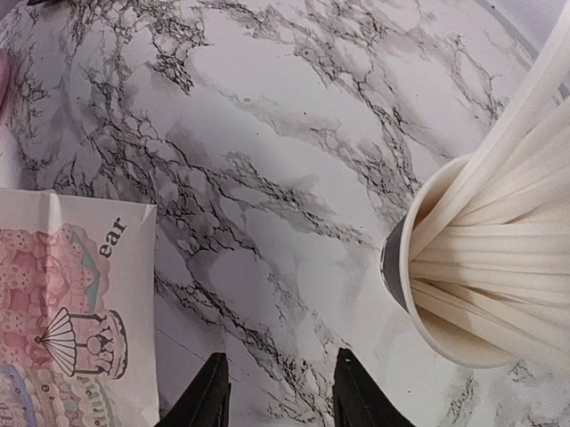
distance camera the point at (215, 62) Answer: The depth of the point at (215, 62) is 25.4 centimeters.
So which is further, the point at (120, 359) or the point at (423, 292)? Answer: Depth comparison of the point at (120, 359) and the point at (423, 292): the farther is the point at (423, 292).
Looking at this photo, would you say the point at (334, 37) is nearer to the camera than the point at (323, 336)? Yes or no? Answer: no
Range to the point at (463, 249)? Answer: From the look of it, the point at (463, 249) is 12.4 centimeters from the camera.
